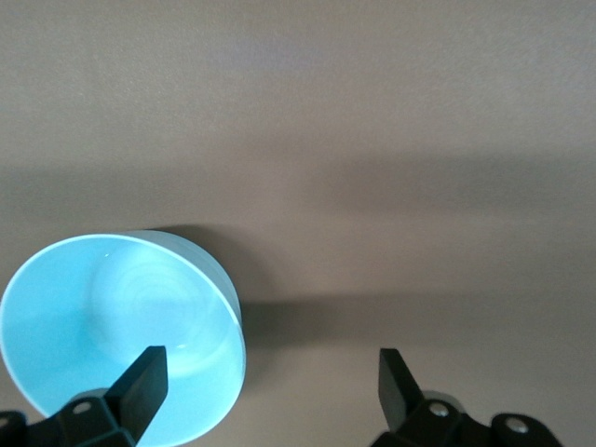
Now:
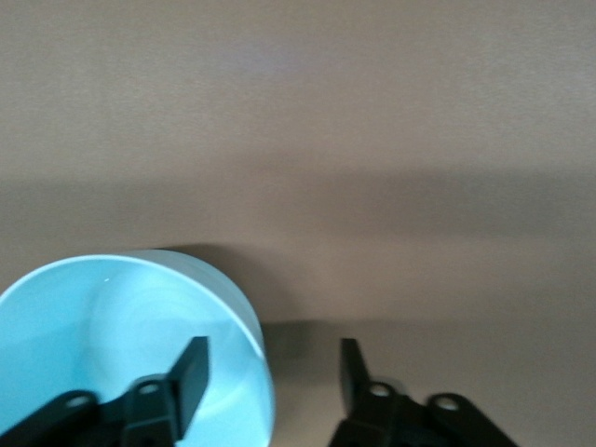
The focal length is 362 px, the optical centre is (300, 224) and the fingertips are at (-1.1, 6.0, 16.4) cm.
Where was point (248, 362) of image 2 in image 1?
[227, 331]
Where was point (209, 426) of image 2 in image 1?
[193, 382]
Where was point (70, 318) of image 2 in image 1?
[75, 289]
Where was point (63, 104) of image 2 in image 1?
[61, 105]
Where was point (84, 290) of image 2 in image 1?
[86, 265]
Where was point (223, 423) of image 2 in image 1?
[204, 379]
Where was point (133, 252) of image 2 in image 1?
[128, 232]
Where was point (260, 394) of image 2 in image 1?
[234, 358]
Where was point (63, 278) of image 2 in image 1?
[69, 255]
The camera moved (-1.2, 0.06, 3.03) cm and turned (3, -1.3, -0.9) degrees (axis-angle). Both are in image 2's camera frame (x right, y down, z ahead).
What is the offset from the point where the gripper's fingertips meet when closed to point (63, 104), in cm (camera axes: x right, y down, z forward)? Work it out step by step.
Match in image 1: (61, 105)
Lens distortion: small
Without the rotation = (61, 105) rotated by (-3, 1.3, 0.9) degrees = (78, 124)
Shift in y = 124 - 104 = 20 px
Pixels from centre = 124 - 224 = -100 px
Depth = (focal length * move down - pixels from centre * move ahead) / shift = (362 * 0.06 - (-100) * 3.03) / 20 = (21.72 - (-303)) / 20 = 324.72 / 20 = 16.2 cm
Right of the camera ≈ -10.7 cm
Down from the camera ≈ -5.5 cm
From the fingertips = (right, down, depth) - fingertips = (-10.7, -5.5, 16.2) - (-1.1, 6.0, 16.4) = (-9.6, -11.5, -0.2) cm
If I closed now, would that point be between the fingertips? no
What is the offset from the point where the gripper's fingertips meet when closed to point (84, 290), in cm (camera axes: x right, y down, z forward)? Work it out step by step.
Match in image 1: (86, 265)
Lens distortion: small
Without the rotation = (86, 265) rotated by (-3, 1.3, 0.9) degrees = (95, 280)
Shift in x = 95 - 84 = 11 px
Pixels from centre = 95 - 300 = -205 px
Depth = (focal length * move right - pixels from centre * move ahead) / shift = (362 * (-1.2) - (-205) * 3.03) / 11 = (-434.4 - (-621.15)) / 11 = 186.75 / 11 = 17.0 cm
Right of the camera ≈ -10.3 cm
Down from the camera ≈ 3.1 cm
From the fingertips = (right, down, depth) - fingertips = (-10.3, 3.1, 17.0) - (-1.1, 6.0, 16.4) = (-9.2, -2.9, 0.6) cm
If I closed now, would that point be between the fingertips? no
